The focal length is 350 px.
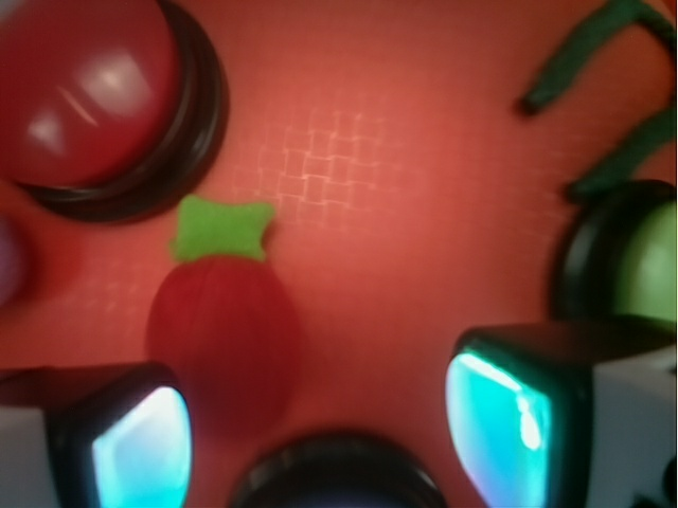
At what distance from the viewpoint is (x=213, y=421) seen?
0.098 meters

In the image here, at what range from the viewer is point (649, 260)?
10.1cm

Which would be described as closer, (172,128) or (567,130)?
(172,128)

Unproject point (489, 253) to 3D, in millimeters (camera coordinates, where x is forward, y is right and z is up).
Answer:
(129, 63, 2)

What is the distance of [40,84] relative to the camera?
9.4 centimetres

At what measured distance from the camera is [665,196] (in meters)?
0.111

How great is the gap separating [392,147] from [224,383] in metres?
0.097

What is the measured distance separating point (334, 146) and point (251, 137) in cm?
3.0

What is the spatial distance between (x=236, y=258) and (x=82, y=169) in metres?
0.053

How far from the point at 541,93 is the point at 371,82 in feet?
0.206

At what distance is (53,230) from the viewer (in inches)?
4.95

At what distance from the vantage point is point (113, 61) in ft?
0.313

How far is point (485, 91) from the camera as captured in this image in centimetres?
12.7

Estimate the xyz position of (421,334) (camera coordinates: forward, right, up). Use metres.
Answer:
(0.130, 0.037, -0.028)

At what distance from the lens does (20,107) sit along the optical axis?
0.309 feet

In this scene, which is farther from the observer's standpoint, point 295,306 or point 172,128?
point 295,306

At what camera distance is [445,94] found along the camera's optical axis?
12.7 cm

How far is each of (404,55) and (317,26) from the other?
3.4cm

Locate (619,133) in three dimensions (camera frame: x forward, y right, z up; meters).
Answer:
(0.128, 0.119, 0.050)

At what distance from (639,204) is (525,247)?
0.041 meters

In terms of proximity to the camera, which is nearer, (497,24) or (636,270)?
(636,270)
